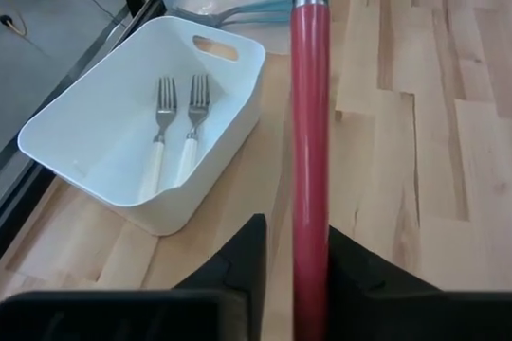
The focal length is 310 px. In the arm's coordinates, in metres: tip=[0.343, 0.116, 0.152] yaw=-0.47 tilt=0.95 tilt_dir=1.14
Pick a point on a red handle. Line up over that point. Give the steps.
Red handle: pixel (309, 24)
Going straight down, the gripper lands at: (285, 226)
Offset right in the picture ≈ 0.006 m
Offset up in the picture ≈ 0.020 m
Picture right, in the arm's axes = (cos(yaw), sin(yaw)) = (cos(-0.47), sin(-0.47)) = (0.892, -0.453)
Picture up, in the arm's axes = (-sin(yaw), cos(yaw)) = (0.453, 0.892)
Move = offset right × picture right + offset up × picture up = 0.006 × (0.892, -0.453) + 0.020 × (0.453, 0.892) = (0.014, 0.015) m
Target = tip + move = (0.343, 0.116) + (0.014, 0.015) = (0.357, 0.131) m
Distance to move = √(0.014² + 0.015²) = 0.021 m
Lined up before moving (within 0.02 m)? 0.021 ≥ 0.02, so no
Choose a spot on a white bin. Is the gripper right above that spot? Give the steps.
White bin: pixel (86, 137)
Going straight down, the gripper lands at: (285, 226)
Offset right in the picture ≈ -0.184 m
Offset up in the picture ≈ 0.151 m
Picture right, in the arm's axes = (cos(yaw), sin(yaw)) = (cos(-0.47), sin(-0.47)) = (0.892, -0.453)
Picture up, in the arm's axes = (-sin(yaw), cos(yaw)) = (0.453, 0.892)
Move = offset right × picture right + offset up × picture up = -0.184 × (0.892, -0.453) + 0.151 × (0.453, 0.892) = (-0.096, 0.218) m
Target = tip + move = (0.343, 0.116) + (-0.096, 0.218) = (0.247, 0.334) m
Distance to move = √((-0.096)² + 0.218²) = 0.238 m
Lined up (within 0.02 m)? 0.238 ≥ 0.02, so no
